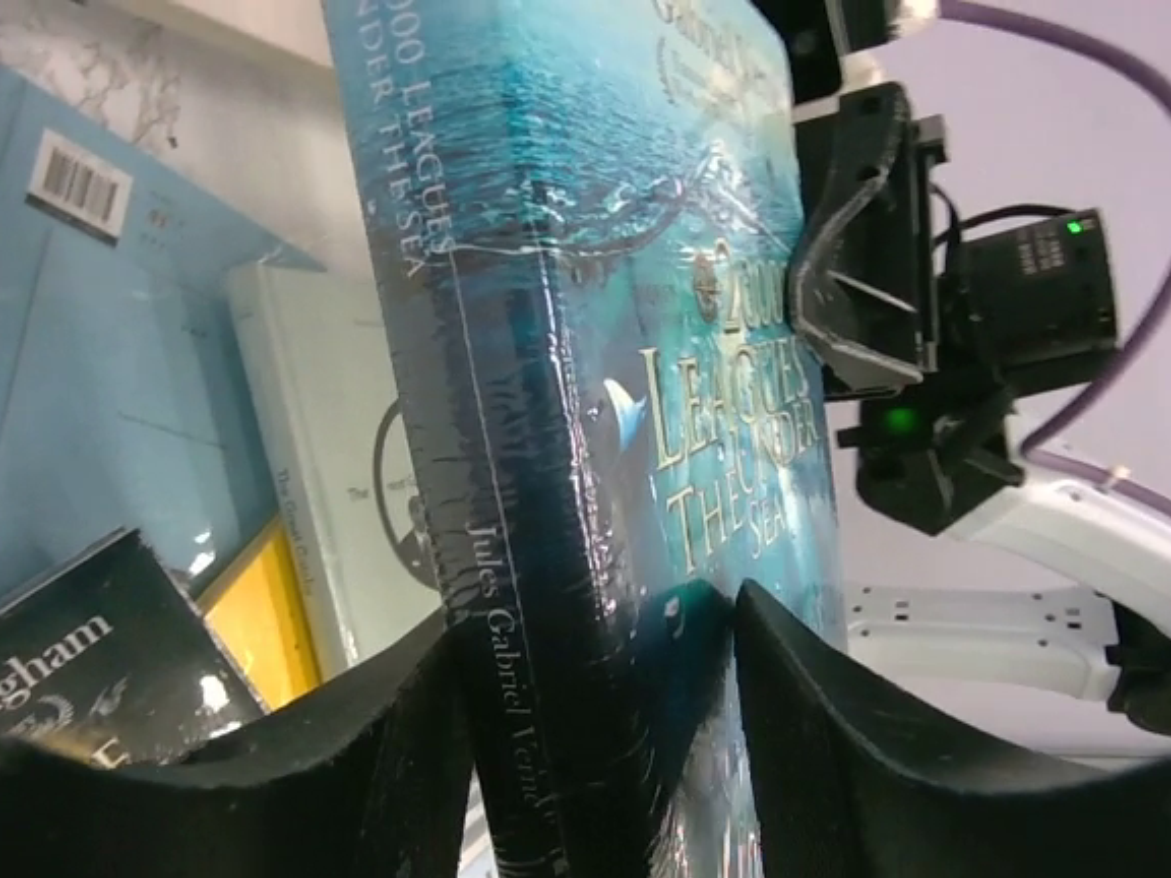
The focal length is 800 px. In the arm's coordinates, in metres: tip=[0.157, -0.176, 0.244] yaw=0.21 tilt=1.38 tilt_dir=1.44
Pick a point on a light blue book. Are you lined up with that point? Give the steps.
Light blue book: pixel (104, 417)
Going straight down, the gripper lands at: (63, 647)
Offset right in the image ≈ 0.013 m
Offset up in the image ≈ 0.088 m
Image right, in the arm's axes = (cos(yaw), sin(yaw)) = (cos(0.21), sin(0.21)) = (0.978, 0.208)
Image up, in the arm's axes = (-sin(yaw), cos(yaw)) = (-0.208, 0.978)
Move = offset right × image right + offset up × image up = 0.013 × (0.978, 0.208) + 0.088 × (-0.208, 0.978) = (-0.006, 0.089) m
Goal = tip + move = (0.157, -0.176) + (-0.006, 0.089) = (0.151, -0.087) m
Distance to move = √((-0.006)² + 0.089²) = 0.089 m
Lined up (within 0.02 m)? 0.089 ≥ 0.02, so no
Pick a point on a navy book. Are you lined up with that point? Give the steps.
Navy book: pixel (578, 167)
Going straight down, the gripper lands at: (63, 647)
Offset right in the image ≈ -0.048 m, after correcting for the viewing angle (in raw pixels, the point is right of the landing spot)
Offset up in the image ≈ 0.051 m
Image right, in the arm's axes = (cos(yaw), sin(yaw)) = (cos(0.21), sin(0.21)) = (0.978, 0.208)
Image up, in the arm's axes = (-sin(yaw), cos(yaw)) = (-0.208, 0.978)
Move = offset right × image right + offset up × image up = -0.048 × (0.978, 0.208) + 0.051 × (-0.208, 0.978) = (-0.058, 0.040) m
Goal = tip + move = (0.157, -0.176) + (-0.058, 0.040) = (0.099, -0.136) m
Distance to move = √((-0.058)² + 0.040²) = 0.070 m
Lined up (within 0.02 m)? 0.070 ≥ 0.02, so no
